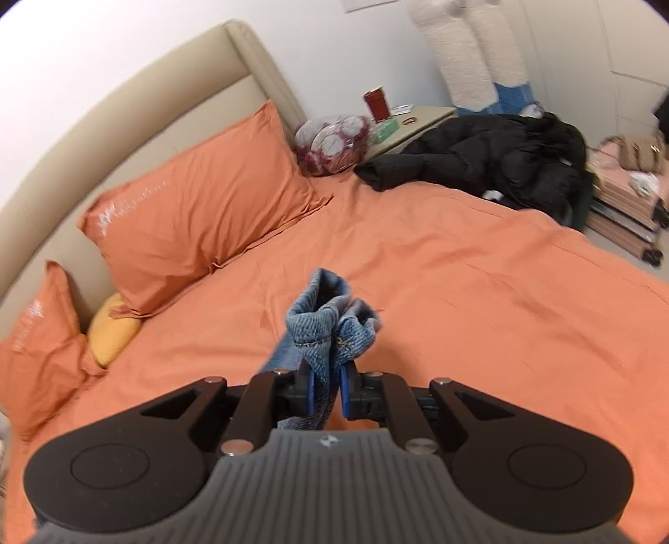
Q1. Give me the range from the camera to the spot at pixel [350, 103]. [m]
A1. around 1.086 m

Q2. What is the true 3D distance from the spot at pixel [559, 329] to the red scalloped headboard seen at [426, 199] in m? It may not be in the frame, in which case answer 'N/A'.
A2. N/A

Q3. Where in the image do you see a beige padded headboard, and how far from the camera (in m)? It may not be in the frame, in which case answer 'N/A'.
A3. [126, 105], 0.697 m

